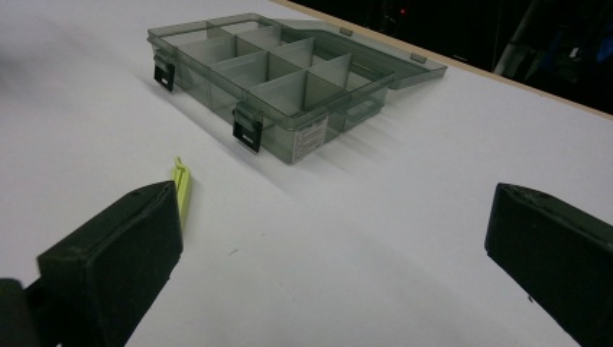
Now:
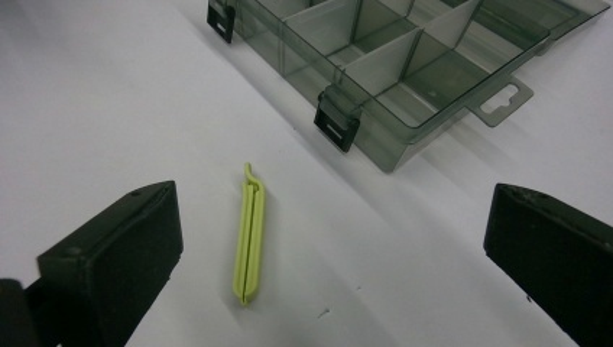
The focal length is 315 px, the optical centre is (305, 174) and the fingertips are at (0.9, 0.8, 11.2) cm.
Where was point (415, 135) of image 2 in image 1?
[298, 125]
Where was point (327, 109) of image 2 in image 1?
[239, 120]
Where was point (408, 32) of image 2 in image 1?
[296, 72]
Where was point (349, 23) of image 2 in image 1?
[261, 75]
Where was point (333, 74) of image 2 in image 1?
[241, 94]
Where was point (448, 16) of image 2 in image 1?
[326, 65]
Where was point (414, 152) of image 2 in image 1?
[308, 150]
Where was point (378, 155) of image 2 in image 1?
[282, 153]
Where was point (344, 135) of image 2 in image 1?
[253, 137]
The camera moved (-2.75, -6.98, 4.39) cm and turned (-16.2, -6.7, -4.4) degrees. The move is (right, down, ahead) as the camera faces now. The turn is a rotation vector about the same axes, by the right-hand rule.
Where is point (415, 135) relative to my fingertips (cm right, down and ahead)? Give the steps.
Match in image 1: (298, 125)
Lens distortion: small
Without the rotation = (298, 125) rotated by (16.2, 6.7, 4.4) degrees = (344, 27)
Shift in y = 27 - 135 = -108 px
Pixels from centre = 27 - 174 = -147 px
Depth = (focal length · move down - pixels from centre · move ahead) / shift = (315 · (-6.98) - (-147) · 4.39) / (-108) = (-2198.7 - (-645.33)) / (-108) = -1553.37 / (-108) = 14.4 cm
Right of the camera = (x - centre x) · depth / focal length = (415 - 305) · 14.4 / 315 = 5.0 cm
Down from the camera = (y - centre y) · depth / focal length = (135 - 174) · 14.4 / 315 = -1.8 cm
Offset = (right, down, depth) - fingertips = (5.0, -1.8, 14.4) - (0.9, 0.8, 11.2) = (4.1, -2.6, 3.2) cm
Between the fingers? no
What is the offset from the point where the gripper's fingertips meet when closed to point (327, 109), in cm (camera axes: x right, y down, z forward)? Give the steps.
Match in image 1: (239, 120)
Lens distortion: small
Without the rotation = (239, 120) rotated by (16.2, 6.7, 4.4) degrees = (281, 19)
Shift in y = 19 - 109 = -90 px
Pixels from centre = 19 - 174 = -155 px
Depth = (focal length · move down - pixels from centre · move ahead) / shift = (315 · (-6.98) - (-155) · 4.39) / (-90) = (-2198.7 - (-680.45)) / (-90) = -1518.25 / (-90) = 16.9 cm
Right of the camera = (x - centre x) · depth / focal length = (327 - 305) · 16.9 / 315 = 1.2 cm
Down from the camera = (y - centre y) · depth / focal length = (109 - 174) · 16.9 / 315 = -3.5 cm
Offset = (right, down, depth) - fingertips = (1.2, -3.5, 16.9) - (0.9, 0.8, 11.2) = (0.3, -4.3, 5.7) cm
Between the fingers? no
